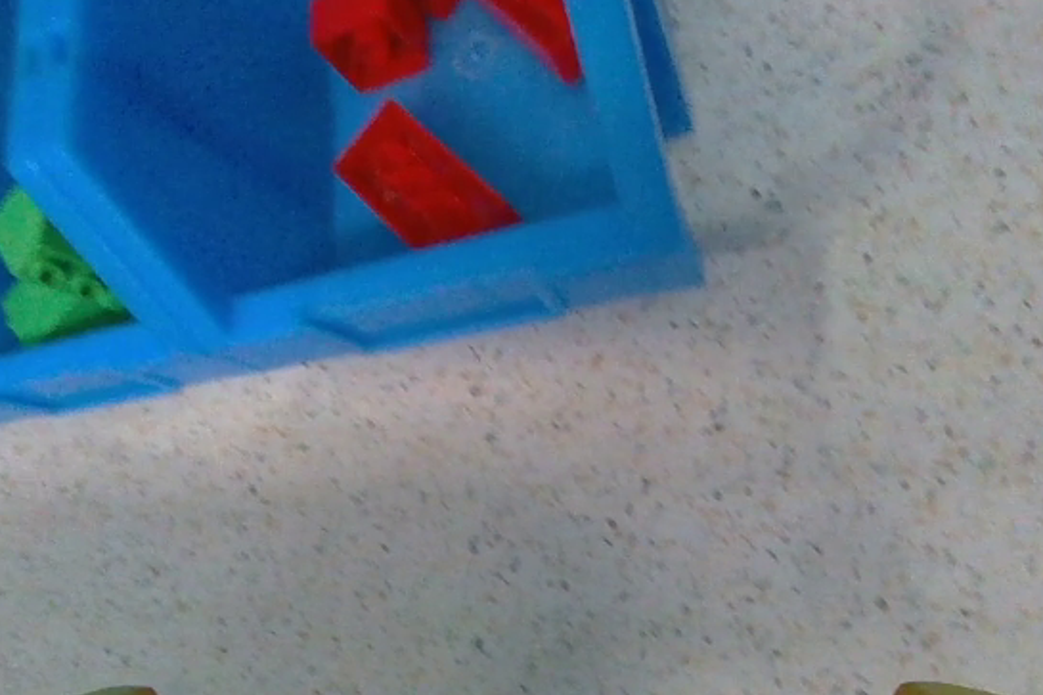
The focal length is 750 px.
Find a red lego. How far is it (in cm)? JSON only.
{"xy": [414, 180], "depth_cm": 24.8}
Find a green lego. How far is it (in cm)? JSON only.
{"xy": [56, 299], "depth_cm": 29.9}
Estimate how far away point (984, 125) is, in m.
0.205
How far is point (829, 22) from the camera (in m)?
0.226
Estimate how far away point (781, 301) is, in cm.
22.1
